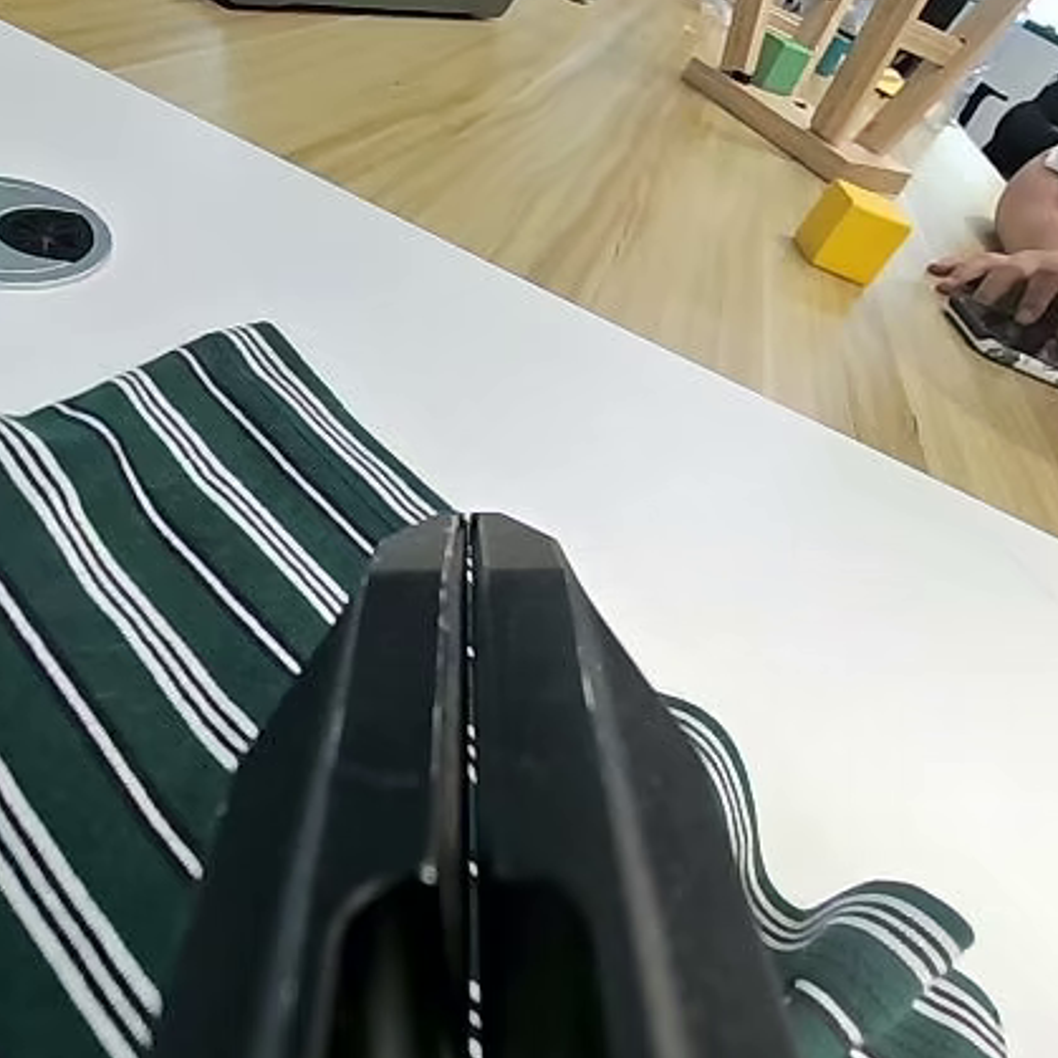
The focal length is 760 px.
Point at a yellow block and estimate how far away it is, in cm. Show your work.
Position in the image: (857, 231)
Endpoints: (817, 208), (889, 258)
Apparent size = sqrt((889 - 817)^2 + (258 - 208)^2) = 88 px
Actual size: about 5.9 cm
Depth = focal length * actual size / apparent size = 760 * 5.9 / 88 = 51.0 cm
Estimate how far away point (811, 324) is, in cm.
44.4
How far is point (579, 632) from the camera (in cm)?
7.0
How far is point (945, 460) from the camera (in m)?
0.38
